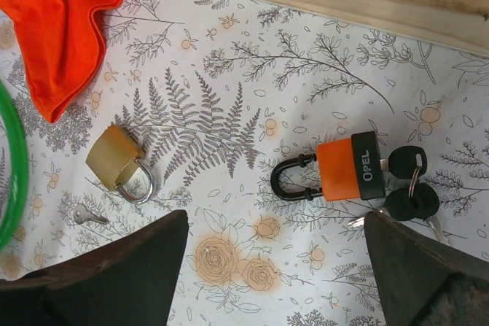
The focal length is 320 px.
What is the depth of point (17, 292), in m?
0.05
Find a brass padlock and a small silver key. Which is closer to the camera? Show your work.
Brass padlock: at (114, 157), depth ≈ 27.6 cm
Small silver key: at (82, 215), depth ≈ 31.2 cm
Comparison: 27.6 < 31.2
Closer: brass padlock
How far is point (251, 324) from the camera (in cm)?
26.2
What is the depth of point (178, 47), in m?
0.28
